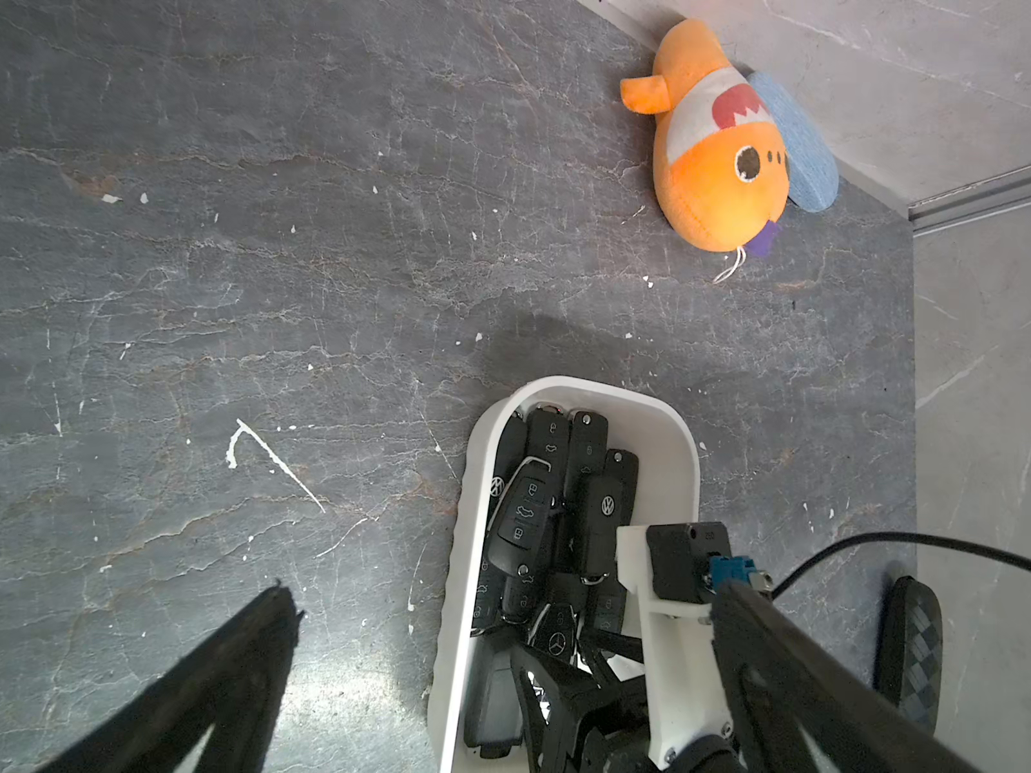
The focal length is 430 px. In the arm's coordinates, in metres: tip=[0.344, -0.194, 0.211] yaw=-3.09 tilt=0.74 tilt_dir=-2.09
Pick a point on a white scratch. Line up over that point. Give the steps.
White scratch: at (283, 466)
Spot straight below the gripper: (364, 499)
Error right in the image ~ -0.046 m
Error up in the image ~ 0.020 m
Image right, in the arm's axes = (cos(yaw), sin(yaw)) = (cos(-3.09), sin(-3.09)) = (-0.999, -0.052)
Image up, in the arm's axes = (-sin(yaw), cos(yaw)) = (0.052, -0.999)
Move = error right * image right + error up * image up = -0.046 * (-0.999, -0.052) + 0.020 * (0.052, -0.999) = (0.047, -0.018) m
New position = tip + move = (0.344, -0.194) + (0.047, -0.018) = (0.391, -0.212) m
Distance to move = sqrt(0.047**2 + (-0.018)**2) = 0.050 m
Lined up already (within 0.02 m)? 0.050 >= 0.02, so no
